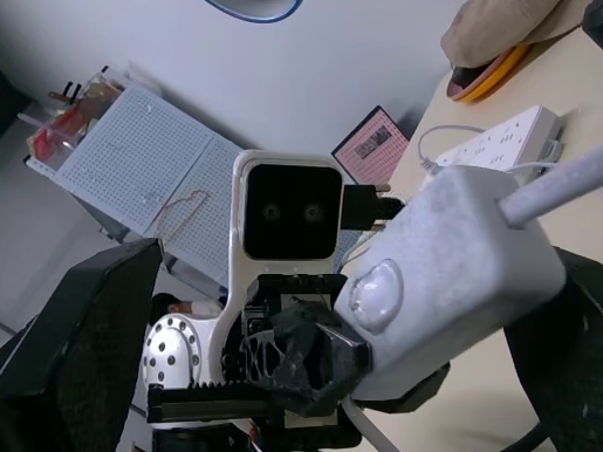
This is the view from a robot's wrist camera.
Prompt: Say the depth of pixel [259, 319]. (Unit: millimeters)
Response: Estimated at 166 mm.

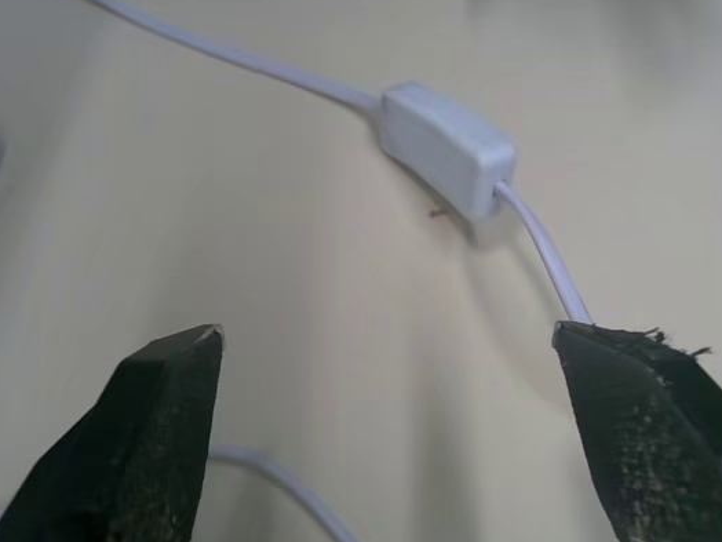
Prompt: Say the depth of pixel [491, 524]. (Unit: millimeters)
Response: Estimated at 146 mm.

